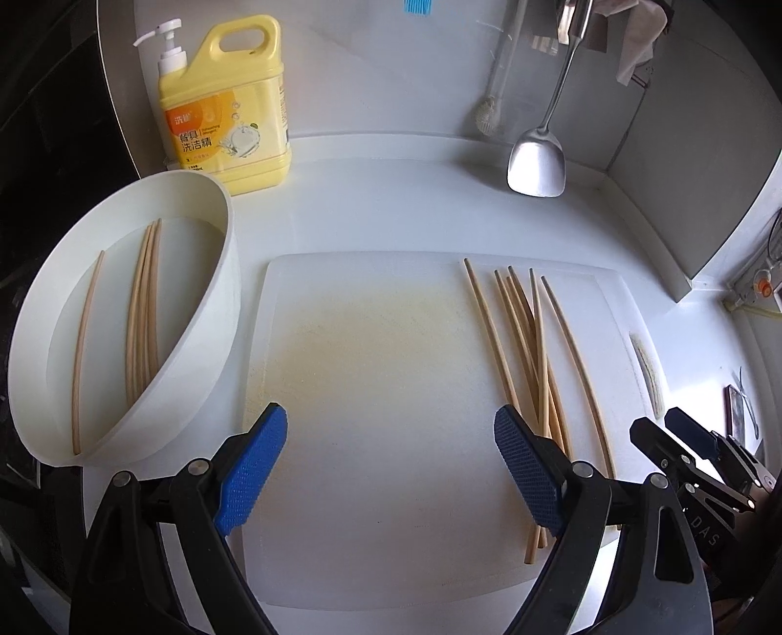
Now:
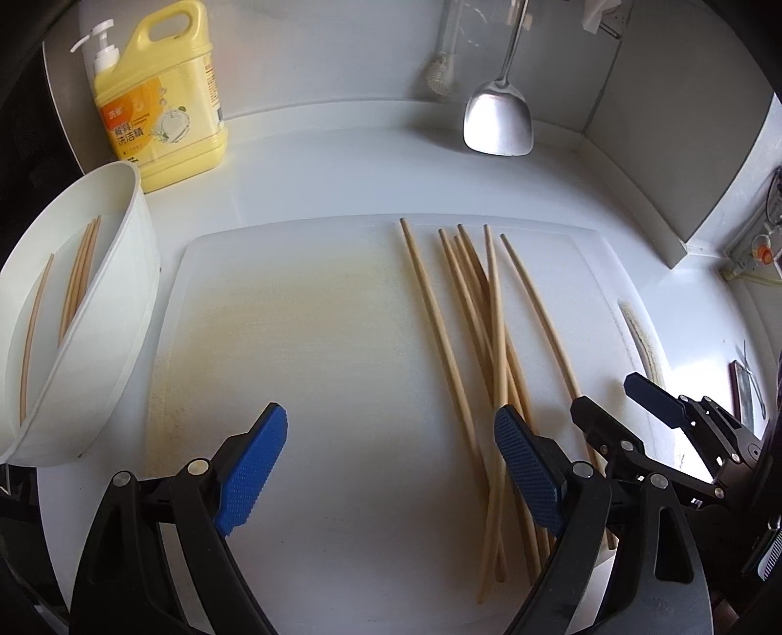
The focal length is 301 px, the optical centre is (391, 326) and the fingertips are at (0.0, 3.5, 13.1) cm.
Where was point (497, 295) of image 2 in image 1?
[541, 330]
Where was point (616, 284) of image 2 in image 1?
[628, 318]
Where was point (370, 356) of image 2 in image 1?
[450, 377]
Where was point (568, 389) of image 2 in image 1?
[590, 408]
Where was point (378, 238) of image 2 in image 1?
[446, 274]
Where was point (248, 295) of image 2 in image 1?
[342, 317]
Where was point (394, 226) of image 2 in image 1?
[459, 265]
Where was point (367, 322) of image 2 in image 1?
[445, 348]
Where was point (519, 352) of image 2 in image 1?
[557, 379]
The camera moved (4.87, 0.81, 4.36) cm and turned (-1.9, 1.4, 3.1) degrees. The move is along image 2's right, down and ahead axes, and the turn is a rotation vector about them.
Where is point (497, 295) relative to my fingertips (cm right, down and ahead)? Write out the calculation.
Same point in image 1: (541, 330)
Lens distortion: too large to triangulate
Depth ≈ 18.1 cm
Right of the camera ≈ 6.7 cm
Down from the camera ≈ -2.0 cm
From the fingertips = (right, down, depth) - fingertips = (6.7, -2.0, 18.1) - (0.0, 3.5, 13.1) = (6.7, -5.5, 5.0) cm
Between the fingers? no
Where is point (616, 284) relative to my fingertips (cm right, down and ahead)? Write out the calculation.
Same point in image 1: (628, 318)
Lens distortion: too large to triangulate
Depth ≈ 21.6 cm
Right of the camera ≈ 20.5 cm
Down from the camera ≈ -3.9 cm
From the fingertips = (right, down, depth) - fingertips = (20.5, -3.9, 21.6) - (0.0, 3.5, 13.1) = (20.5, -7.4, 8.5) cm
Between the fingers? no
